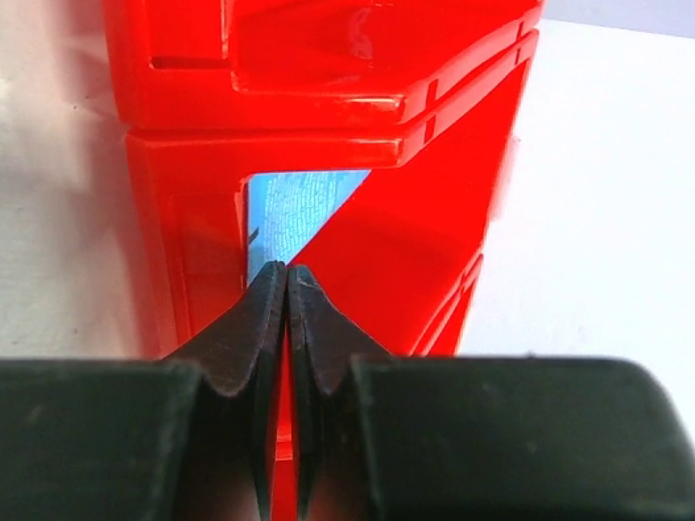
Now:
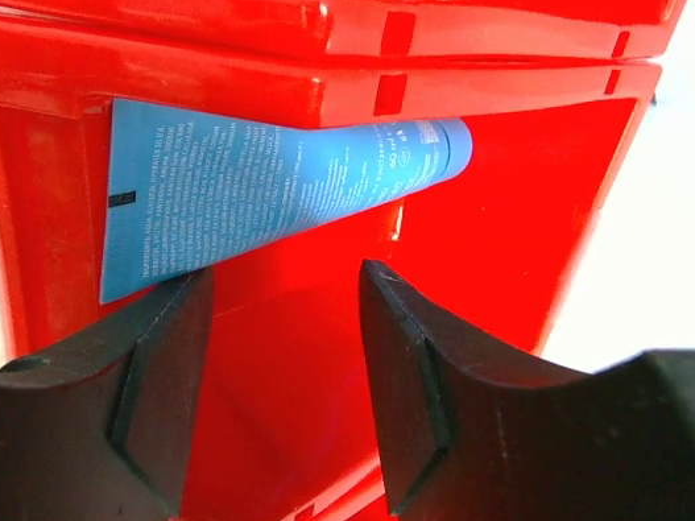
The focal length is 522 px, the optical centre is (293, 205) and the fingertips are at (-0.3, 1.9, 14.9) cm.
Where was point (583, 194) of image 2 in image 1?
[502, 131]
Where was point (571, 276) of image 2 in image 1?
[499, 186]
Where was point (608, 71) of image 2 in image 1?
[515, 52]
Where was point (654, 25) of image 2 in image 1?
[535, 7]
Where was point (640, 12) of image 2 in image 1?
out of view
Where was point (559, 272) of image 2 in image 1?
[492, 185]
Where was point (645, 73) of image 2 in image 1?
[531, 39]
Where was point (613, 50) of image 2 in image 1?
[516, 37]
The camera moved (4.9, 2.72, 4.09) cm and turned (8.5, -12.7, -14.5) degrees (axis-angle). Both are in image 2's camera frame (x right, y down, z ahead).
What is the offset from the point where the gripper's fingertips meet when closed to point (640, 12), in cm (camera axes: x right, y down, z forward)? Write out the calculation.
Same point in image 1: out of view, so can't triangulate
Estimated depth ≈ 15.1 cm
Right of the camera ≈ 10.2 cm
Down from the camera ≈ -5.7 cm
Offset = (right, down, depth) - fingertips = (10.2, -5.7, 15.1) - (-0.3, 1.9, 14.9) = (10.5, -7.6, 0.2) cm
Between the fingers? no
